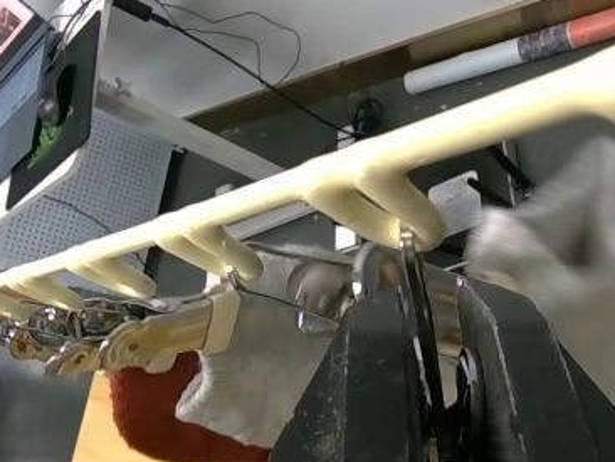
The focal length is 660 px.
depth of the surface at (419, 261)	3.7 in
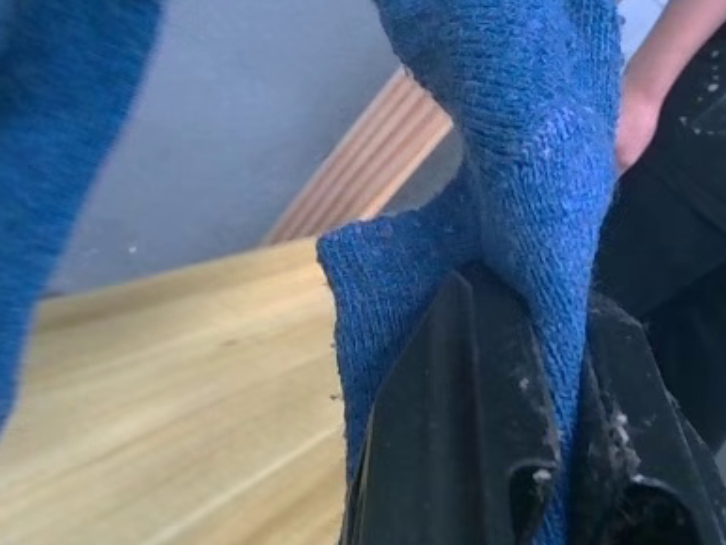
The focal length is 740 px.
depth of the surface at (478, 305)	2.9 in
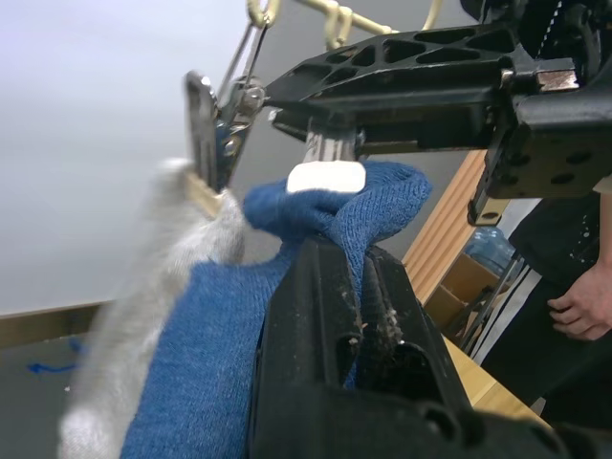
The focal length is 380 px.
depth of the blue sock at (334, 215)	3.8 in
